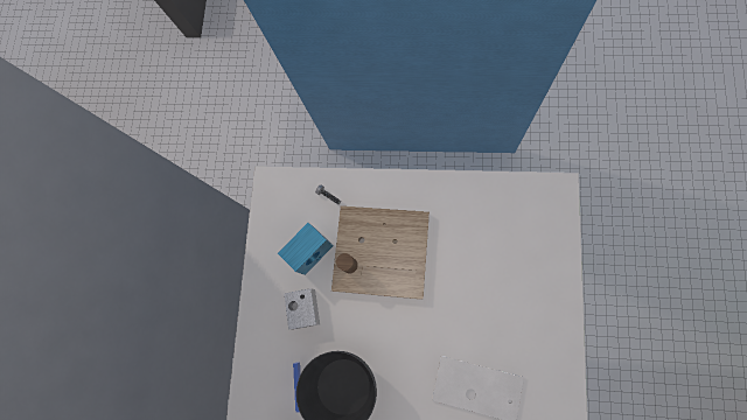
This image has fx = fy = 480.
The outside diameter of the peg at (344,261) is 3.4 centimeters.
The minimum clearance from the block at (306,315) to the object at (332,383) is 6.1 centimeters.
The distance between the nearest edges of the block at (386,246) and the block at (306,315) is 3.7 centimeters.
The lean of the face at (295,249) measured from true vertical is 90°.
